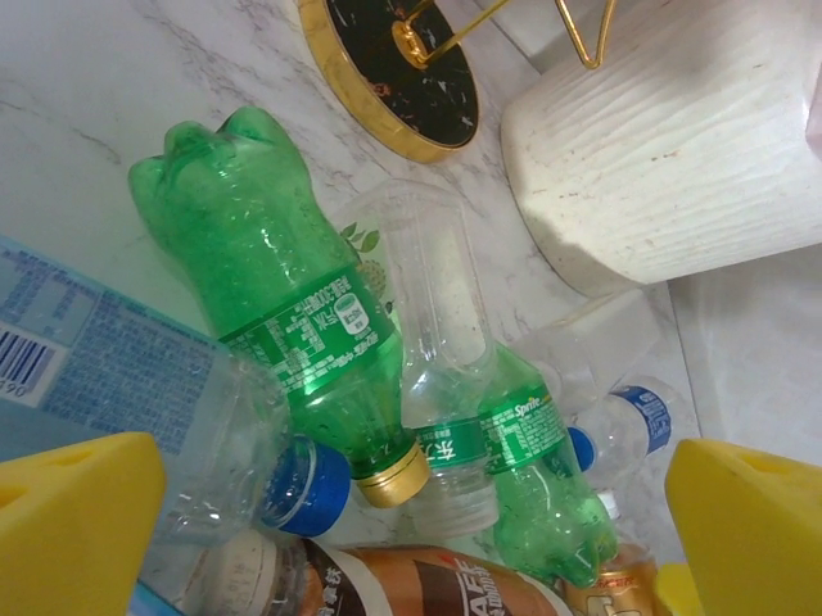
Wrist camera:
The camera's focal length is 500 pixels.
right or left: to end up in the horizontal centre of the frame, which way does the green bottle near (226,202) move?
Right.

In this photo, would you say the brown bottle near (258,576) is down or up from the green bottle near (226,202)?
Down.

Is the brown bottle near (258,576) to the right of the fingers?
No.

